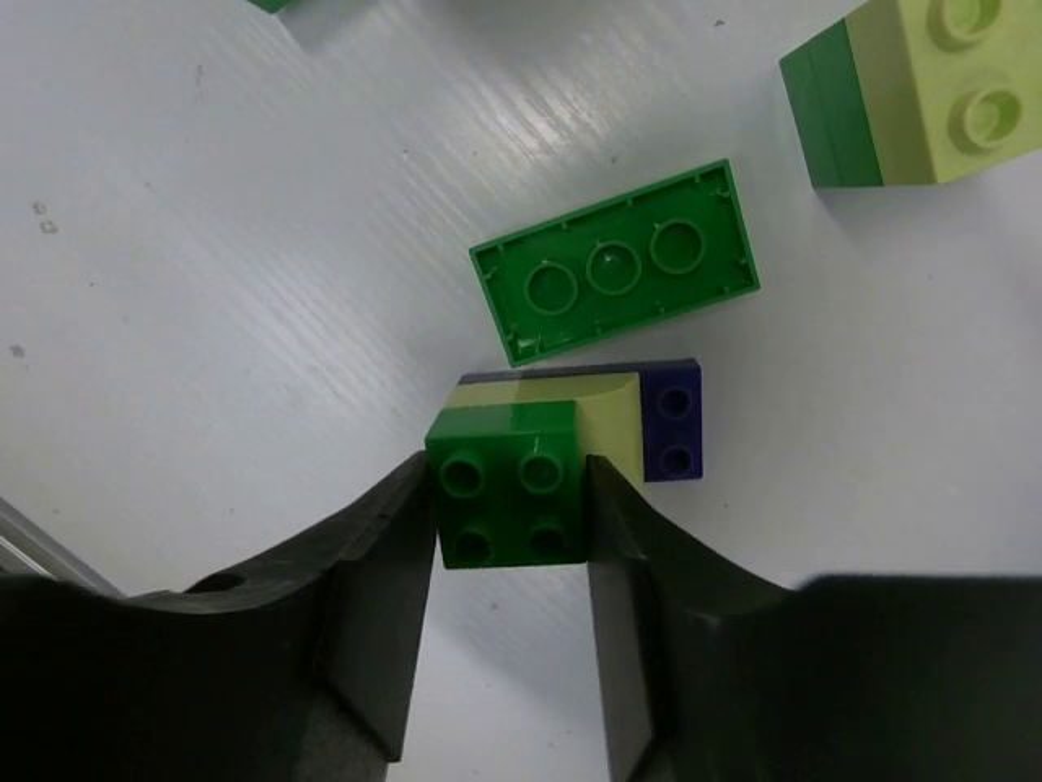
Input: In the picture, would the dark green lego at pixel (505, 460) be moved right or left to get to the pale yellow-green lego at pixel (950, 69)? Format: JSON
Output: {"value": "right"}
Input: is the dark green lego at pixel (505, 460) more than 2 in across
Format: JSON
Output: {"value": false}
Input: in the picture, is the pale yellow-green lego at pixel (950, 69) down or up relative to the dark green lego at pixel (505, 460)? Format: JSON
Output: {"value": "up"}
